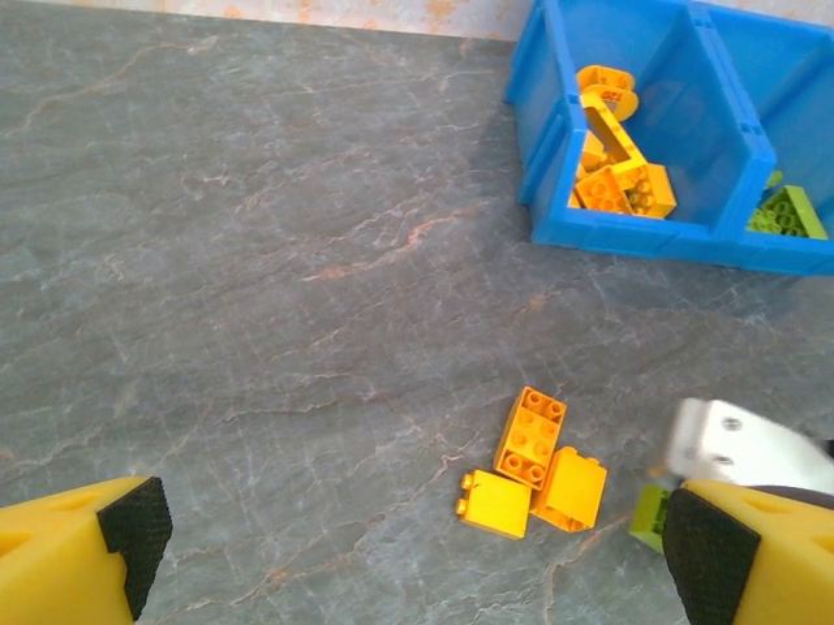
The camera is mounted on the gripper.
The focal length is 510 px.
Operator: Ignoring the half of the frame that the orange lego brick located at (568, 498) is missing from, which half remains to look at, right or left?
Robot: Right.
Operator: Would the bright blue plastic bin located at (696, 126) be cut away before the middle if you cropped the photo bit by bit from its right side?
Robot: Yes.
